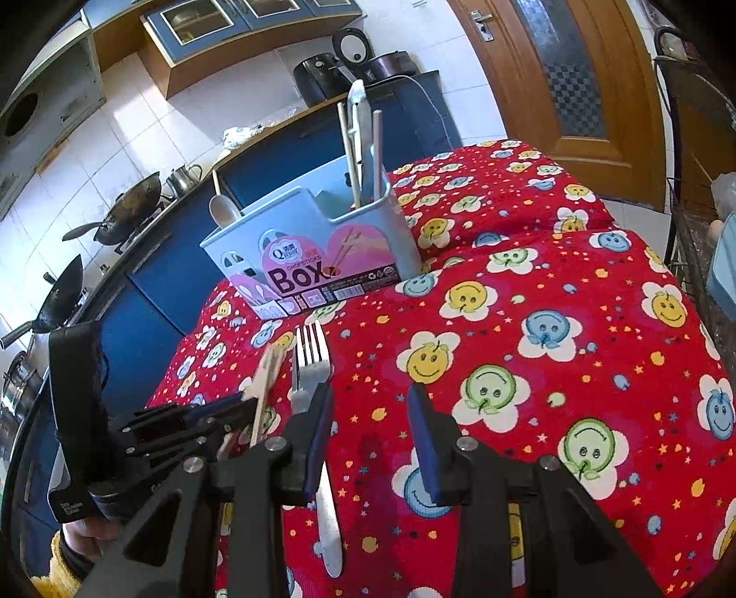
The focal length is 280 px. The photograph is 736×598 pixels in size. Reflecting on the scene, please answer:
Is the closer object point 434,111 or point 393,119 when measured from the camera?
point 393,119

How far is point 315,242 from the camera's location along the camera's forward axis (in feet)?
0.71

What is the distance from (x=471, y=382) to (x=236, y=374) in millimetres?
209

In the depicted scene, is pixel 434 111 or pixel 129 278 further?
pixel 434 111

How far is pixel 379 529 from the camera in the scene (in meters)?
0.10

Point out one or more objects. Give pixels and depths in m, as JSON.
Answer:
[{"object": "steel fork", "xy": [313, 354], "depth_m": 0.202}]

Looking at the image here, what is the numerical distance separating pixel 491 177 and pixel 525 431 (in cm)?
30.0

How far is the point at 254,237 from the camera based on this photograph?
21.9 centimetres

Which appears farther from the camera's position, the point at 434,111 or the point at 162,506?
the point at 434,111

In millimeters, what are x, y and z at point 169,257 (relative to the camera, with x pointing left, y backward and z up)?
(543, -618, 169)

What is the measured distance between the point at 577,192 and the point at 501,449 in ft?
0.84

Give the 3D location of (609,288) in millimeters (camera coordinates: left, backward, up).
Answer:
(-151, -129, 20)

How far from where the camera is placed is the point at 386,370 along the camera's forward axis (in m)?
0.17

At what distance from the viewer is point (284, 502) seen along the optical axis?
66 mm

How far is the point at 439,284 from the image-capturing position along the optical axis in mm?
201

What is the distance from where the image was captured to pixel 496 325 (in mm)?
155

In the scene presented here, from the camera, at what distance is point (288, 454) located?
75 millimetres

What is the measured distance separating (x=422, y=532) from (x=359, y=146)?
0.874 ft
